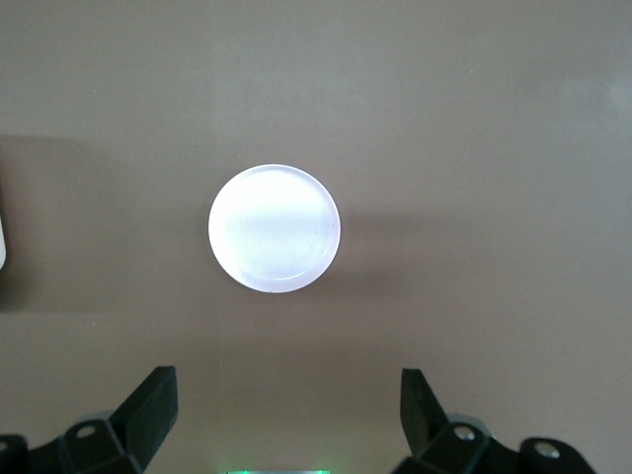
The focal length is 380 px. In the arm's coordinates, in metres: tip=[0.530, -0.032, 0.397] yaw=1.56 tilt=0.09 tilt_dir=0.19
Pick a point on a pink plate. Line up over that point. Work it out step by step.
Pink plate: pixel (275, 227)
Going straight down, the gripper lands at: (302, 223)
Offset right in the image ≈ -0.041 m
Offset up in the image ≈ -0.005 m
Image right, in the arm's axes = (cos(yaw), sin(yaw)) = (cos(1.56), sin(1.56)) = (0.011, 1.000)
Image up, in the arm's axes = (-sin(yaw), cos(yaw)) = (-1.000, 0.011)
Move = offset right × image right + offset up × image up = -0.041 × (0.011, 1.000) + (-0.005) × (-1.000, 0.011) = (0.005, -0.041) m
Target = tip + move = (0.530, -0.032) + (0.005, -0.041) = (0.535, -0.073) m
Length of the move = √(0.005² + (-0.041)²) = 0.041 m
Already lined up (within 0.02 m)? 0.041 ≥ 0.02, so no
